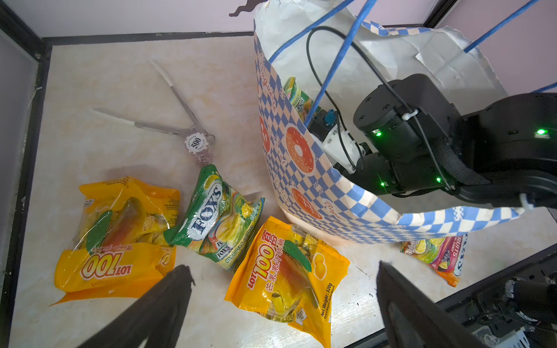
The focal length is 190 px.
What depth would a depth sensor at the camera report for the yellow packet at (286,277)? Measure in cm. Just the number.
28.9
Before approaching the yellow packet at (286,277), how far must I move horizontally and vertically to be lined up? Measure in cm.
0.8 to the right / 17.9 down
